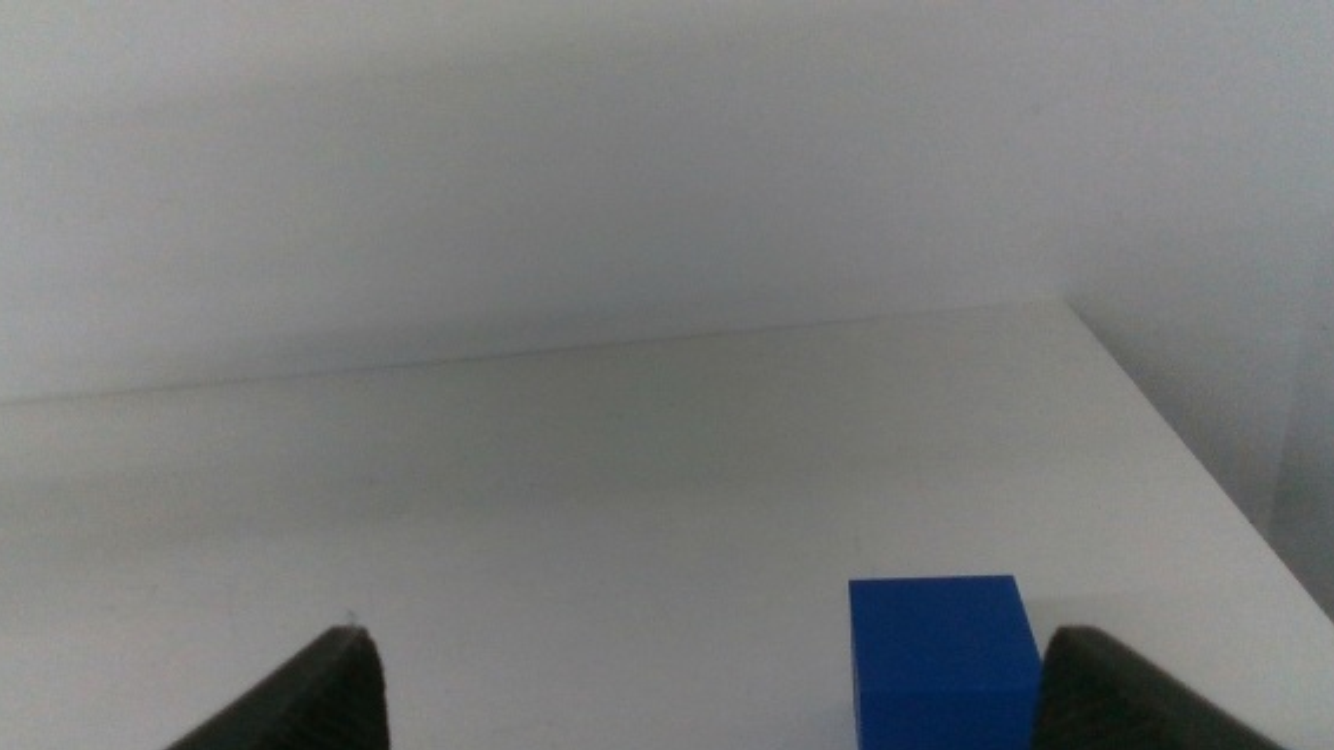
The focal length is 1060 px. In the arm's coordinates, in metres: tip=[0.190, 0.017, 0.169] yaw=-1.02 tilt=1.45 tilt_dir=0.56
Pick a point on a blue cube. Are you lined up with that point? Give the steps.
Blue cube: at (943, 692)
Where the gripper would land if it went straight down: below the image
Gap right in the image ≈ 0.061 m
Gap up in the image ≈ 0.132 m
Image right, in the arm's axes = (cos(yaw), sin(yaw)) = (cos(-1.02), sin(-1.02)) = (0.523, -0.852)
Image up, in the arm's axes = (-sin(yaw), cos(yaw)) = (0.852, 0.523)
Move = gap right * image right + gap up * image up = 0.061 * (0.523, -0.852) + 0.132 * (0.852, 0.523) = (0.144, 0.017) m
Goal = tip + move = (0.190, 0.017) + (0.144, 0.017) = (0.334, 0.034) m
Distance to move = sqrt(0.144^2 + 0.017^2) = 0.145 m
Lined up (within 0.02 m)? 0.145 >= 0.02, so no
